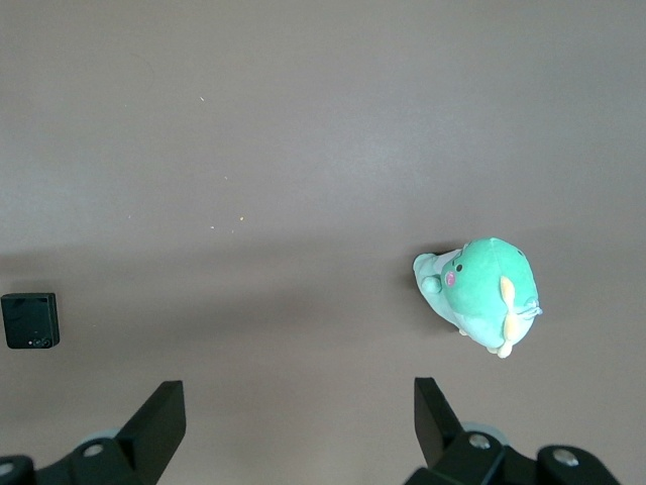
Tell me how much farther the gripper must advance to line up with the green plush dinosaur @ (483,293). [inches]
9.1 inches

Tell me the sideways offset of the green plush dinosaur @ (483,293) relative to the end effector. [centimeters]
17.5 centimeters to the right

